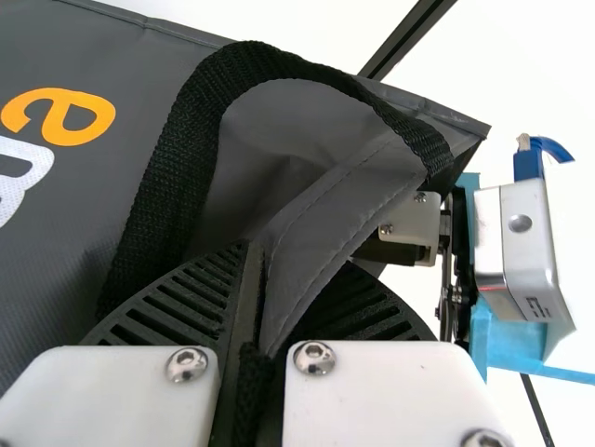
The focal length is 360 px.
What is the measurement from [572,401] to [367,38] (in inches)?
21.84

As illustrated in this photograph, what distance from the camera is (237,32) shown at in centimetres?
35.4

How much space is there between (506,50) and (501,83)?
0.079 m

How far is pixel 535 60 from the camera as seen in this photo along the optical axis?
0.486m

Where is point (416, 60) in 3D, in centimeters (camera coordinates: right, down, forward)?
(14.6, -19.2, 44.1)

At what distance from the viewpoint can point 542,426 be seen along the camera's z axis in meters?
0.459

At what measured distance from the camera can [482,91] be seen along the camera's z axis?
1.757 ft

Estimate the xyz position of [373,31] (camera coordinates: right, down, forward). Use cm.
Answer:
(8.0, -19.8, 38.3)

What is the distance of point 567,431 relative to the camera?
477mm

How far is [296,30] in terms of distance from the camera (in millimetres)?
363

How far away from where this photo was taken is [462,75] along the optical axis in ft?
1.601

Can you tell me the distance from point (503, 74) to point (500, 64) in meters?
0.028

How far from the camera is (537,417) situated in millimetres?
462

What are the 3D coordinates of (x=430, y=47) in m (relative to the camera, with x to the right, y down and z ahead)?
(0.156, -0.199, 0.421)

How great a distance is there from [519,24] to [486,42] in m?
0.036

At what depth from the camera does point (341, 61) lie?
16.51 inches
